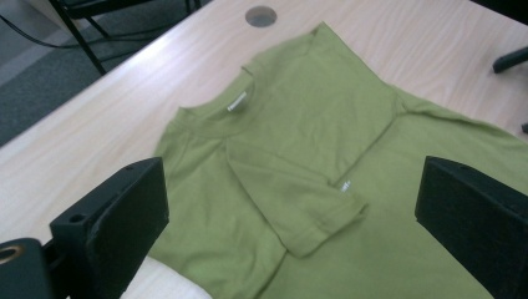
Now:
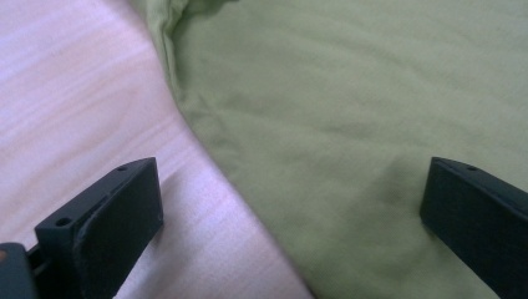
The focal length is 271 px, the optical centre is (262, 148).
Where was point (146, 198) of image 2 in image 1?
on the gripper
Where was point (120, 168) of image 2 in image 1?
on the gripper
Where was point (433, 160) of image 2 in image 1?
on the gripper
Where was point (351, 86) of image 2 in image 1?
out of view
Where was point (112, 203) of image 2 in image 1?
on the gripper
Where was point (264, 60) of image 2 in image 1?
out of view
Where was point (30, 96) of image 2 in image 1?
out of view
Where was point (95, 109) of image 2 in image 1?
out of view
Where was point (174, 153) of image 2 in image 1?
out of view
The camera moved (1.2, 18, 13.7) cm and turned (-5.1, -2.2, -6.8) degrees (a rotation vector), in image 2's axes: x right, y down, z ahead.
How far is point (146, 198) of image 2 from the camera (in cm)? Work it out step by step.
Match in image 1: it moves with the camera, so can't triangulate
Depth by eye: about 7.6 cm
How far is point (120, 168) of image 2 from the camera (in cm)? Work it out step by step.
Match in image 1: it moves with the camera, so can't triangulate
Depth by eye: about 7.5 cm
